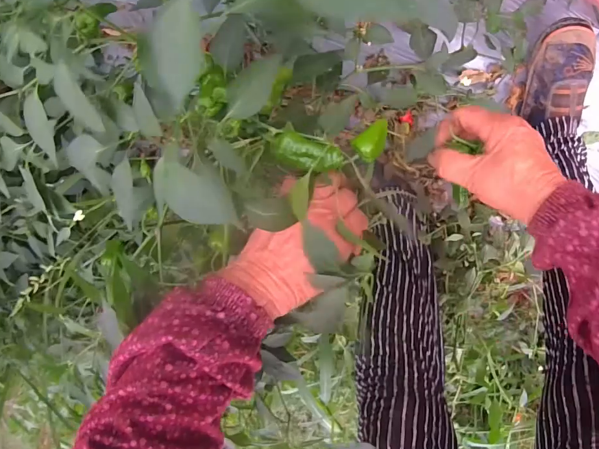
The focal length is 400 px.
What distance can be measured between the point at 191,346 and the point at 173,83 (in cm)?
15.9

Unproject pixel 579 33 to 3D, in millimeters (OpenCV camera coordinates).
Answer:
(301, -236, 341)

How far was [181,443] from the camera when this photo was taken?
241 mm

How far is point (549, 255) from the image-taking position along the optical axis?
0.218 metres

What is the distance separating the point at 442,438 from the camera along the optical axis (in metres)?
0.385

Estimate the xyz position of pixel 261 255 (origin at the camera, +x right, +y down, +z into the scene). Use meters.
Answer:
(-0.030, 0.024, 0.312)

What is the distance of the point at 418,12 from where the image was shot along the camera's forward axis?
0.353 meters

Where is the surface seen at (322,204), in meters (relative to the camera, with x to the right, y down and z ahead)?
(0.018, -0.015, 0.314)

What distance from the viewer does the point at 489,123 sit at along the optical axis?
10.63 inches

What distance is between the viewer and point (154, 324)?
0.264 meters

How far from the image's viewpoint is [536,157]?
0.245 m

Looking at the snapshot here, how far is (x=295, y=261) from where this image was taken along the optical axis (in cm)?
30.3

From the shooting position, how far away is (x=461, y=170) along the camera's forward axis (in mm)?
277
